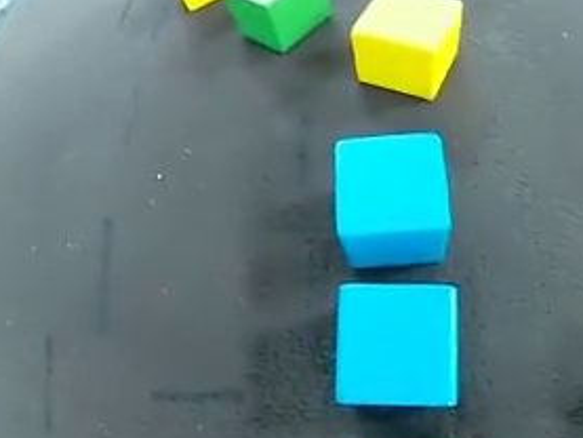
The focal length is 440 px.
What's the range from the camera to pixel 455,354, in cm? 9.8 cm
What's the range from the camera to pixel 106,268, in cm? 17.2 cm
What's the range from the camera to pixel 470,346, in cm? 12.3 cm
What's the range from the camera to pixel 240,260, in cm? 15.5 cm
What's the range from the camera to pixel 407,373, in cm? 9.8 cm
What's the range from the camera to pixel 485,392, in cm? 11.6 cm
